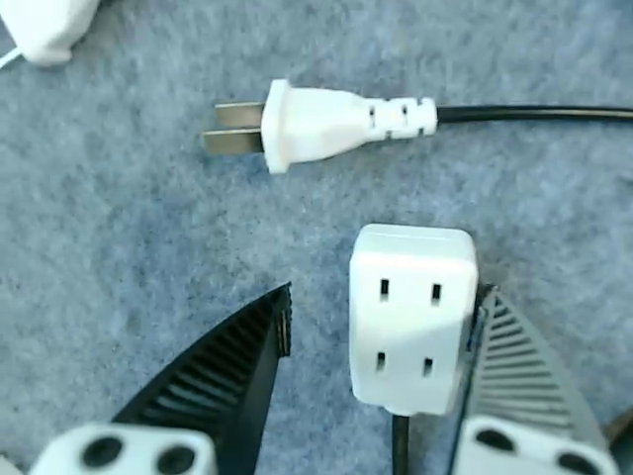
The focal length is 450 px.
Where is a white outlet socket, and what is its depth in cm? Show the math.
Position in the image: (411, 328)
Edges: (349, 316), (470, 325)
Apparent size = sqrt((470 - 349)**2 + (325 - 316)**2) = 121 px
Actual size ~ 3.4 cm
Depth = focal length * actual size / apparent size = 450 * 3.4 / 121 = 12.6 cm
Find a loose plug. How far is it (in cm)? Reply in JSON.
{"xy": [317, 123], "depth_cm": 12.0}
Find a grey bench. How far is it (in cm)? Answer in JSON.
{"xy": [119, 227], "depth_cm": 16.4}
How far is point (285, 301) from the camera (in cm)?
12.7
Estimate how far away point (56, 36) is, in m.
0.134
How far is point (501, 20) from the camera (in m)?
0.110
